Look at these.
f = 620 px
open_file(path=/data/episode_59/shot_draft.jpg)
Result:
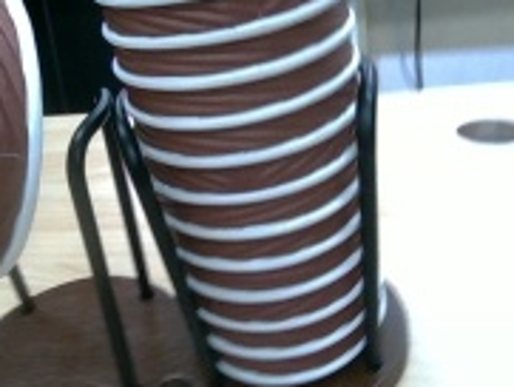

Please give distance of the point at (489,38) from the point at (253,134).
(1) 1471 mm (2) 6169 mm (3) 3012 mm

1

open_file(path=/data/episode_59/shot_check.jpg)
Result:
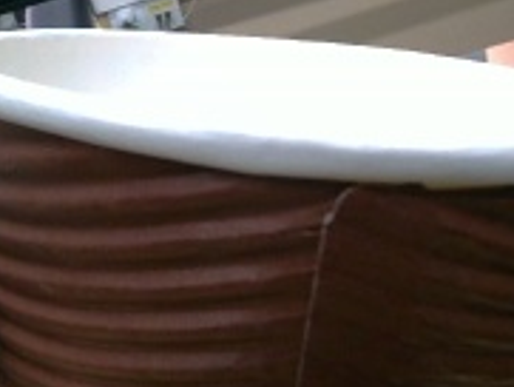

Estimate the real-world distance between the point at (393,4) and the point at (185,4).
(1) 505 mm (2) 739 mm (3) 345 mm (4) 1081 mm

1

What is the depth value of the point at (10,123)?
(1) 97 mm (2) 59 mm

2

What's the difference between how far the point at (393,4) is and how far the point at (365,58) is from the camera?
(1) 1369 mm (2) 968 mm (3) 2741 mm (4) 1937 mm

1

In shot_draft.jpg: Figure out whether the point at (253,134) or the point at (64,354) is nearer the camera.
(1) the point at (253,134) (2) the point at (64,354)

1

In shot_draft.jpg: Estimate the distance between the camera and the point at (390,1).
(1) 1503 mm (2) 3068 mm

1

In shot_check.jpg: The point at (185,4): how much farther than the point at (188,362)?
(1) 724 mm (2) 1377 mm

2

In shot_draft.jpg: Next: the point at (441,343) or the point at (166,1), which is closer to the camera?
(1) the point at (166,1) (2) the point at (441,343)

1

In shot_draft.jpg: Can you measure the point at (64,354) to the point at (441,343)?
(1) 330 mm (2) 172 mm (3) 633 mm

2

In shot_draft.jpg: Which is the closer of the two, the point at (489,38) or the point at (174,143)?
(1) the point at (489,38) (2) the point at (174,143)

2

